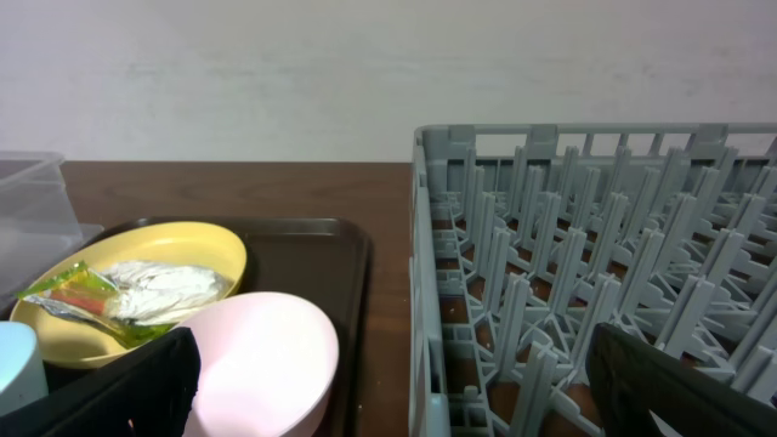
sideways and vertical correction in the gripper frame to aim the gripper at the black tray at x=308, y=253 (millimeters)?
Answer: The alignment correction needed for the black tray at x=308, y=253 in the end effector's frame is 81 mm to the left and 134 mm down.
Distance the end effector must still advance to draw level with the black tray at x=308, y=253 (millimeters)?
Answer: The approach-axis offset between the TCP and the black tray at x=308, y=253 is 286 mm.
